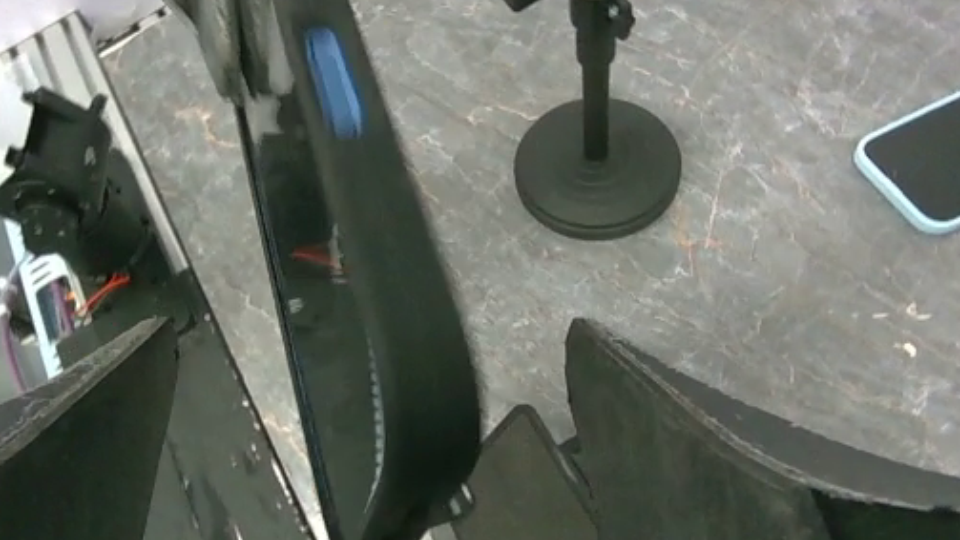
What advance is still needed to bring the fingertips level with the small black stand at x=598, y=163?
Options: 28.3 centimetres | 14.5 centimetres | 55.2 centimetres
Answer: 28.3 centimetres
how far sideways is the small black stand at x=598, y=163 from the tool tip
Options: right 15.2 centimetres | left 15.2 centimetres
Answer: right 15.2 centimetres
